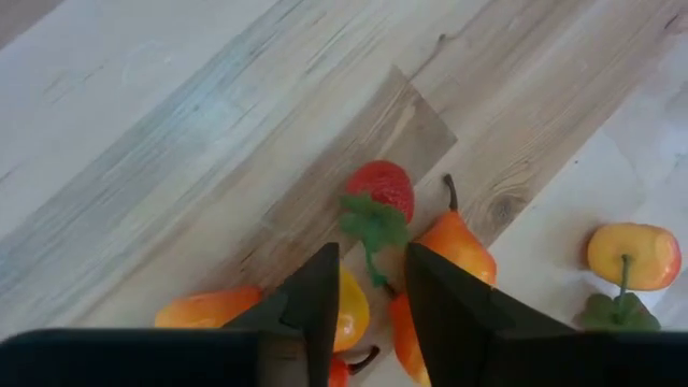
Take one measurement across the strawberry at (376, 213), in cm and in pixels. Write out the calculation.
Actual size ≈ 5.0 cm
Edge pixels: (373, 283), (379, 160)
Size in the image = √((379 − 373)² + (283 − 160)²) = 123 px
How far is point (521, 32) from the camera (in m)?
0.152
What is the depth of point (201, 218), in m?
0.129
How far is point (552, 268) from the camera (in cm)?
16.0
